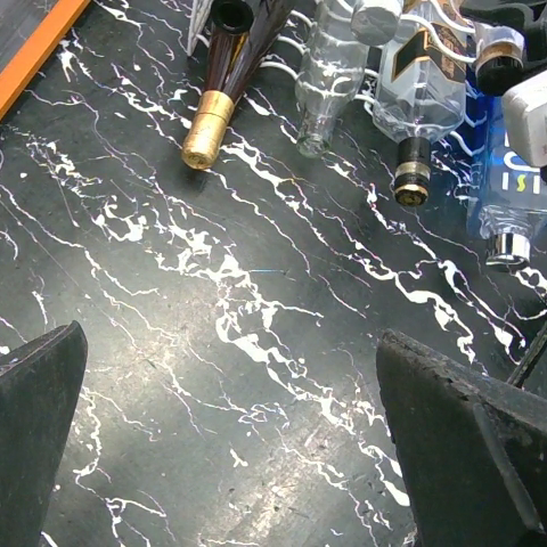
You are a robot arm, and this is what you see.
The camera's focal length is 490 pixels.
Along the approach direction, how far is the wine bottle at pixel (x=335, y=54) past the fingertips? About 13.8 in
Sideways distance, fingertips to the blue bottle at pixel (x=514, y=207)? 9.3 in to the right
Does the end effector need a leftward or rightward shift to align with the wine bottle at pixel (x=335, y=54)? Right
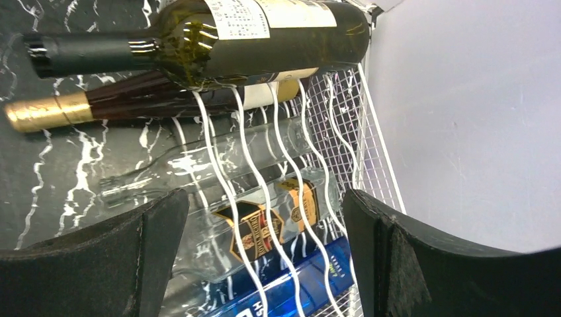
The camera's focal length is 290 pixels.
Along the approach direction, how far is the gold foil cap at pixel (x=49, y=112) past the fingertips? About 4.9 in
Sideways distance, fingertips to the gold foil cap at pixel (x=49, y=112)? 8.1 in to the left
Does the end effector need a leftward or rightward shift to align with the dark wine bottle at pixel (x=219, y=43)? Left
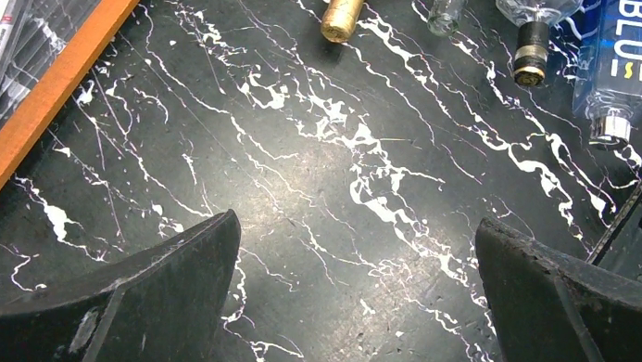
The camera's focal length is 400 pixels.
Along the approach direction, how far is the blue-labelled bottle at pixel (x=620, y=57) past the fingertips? About 9.7 in
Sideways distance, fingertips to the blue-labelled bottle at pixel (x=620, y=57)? 9.9 in to the right
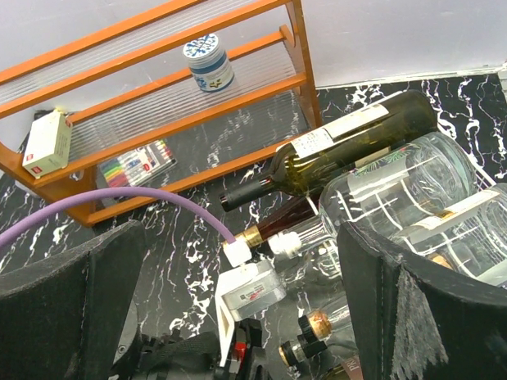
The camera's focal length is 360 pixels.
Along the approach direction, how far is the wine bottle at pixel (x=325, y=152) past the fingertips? About 9.0 in
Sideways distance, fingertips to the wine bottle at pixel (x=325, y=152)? 3.6 in to the right
